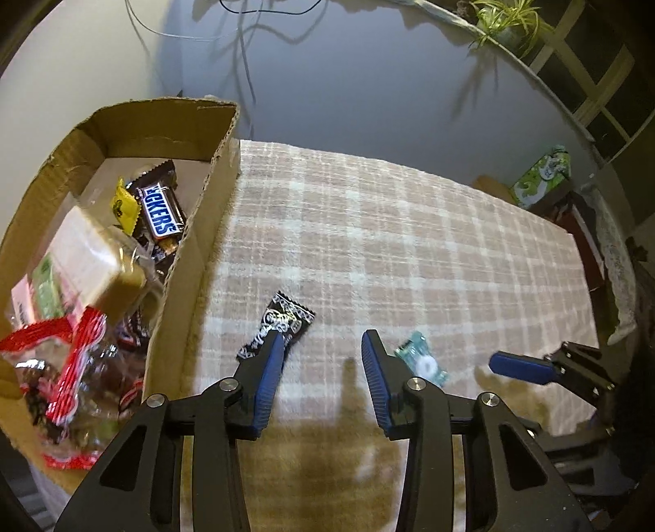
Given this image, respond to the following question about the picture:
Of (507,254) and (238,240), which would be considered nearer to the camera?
(238,240)

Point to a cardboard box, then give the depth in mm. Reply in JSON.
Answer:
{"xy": [196, 254], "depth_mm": 122}

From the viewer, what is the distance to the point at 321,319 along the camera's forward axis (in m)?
0.161

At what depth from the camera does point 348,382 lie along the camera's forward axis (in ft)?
0.487

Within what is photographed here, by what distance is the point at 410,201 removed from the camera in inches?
8.70

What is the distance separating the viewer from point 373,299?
0.572ft

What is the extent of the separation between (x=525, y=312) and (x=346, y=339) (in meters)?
0.214

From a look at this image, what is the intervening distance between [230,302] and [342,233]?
3.75 inches

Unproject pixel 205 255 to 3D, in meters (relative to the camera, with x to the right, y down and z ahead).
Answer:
(-0.072, -0.010, 0.145)

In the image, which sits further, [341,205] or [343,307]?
[341,205]

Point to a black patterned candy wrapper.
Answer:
[282,325]

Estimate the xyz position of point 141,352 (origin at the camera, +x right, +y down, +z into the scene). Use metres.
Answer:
(-0.106, 0.047, 0.115)

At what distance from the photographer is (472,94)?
1.459ft

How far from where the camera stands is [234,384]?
0.252ft

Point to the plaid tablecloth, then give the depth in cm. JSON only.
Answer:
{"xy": [409, 246], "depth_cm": 20.0}

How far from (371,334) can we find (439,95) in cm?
65.6

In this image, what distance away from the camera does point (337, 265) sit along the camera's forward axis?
0.178m

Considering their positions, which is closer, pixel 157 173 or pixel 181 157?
pixel 157 173

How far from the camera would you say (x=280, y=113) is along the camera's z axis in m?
0.538

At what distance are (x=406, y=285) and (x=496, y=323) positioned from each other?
10.7cm

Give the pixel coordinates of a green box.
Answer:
[540, 176]
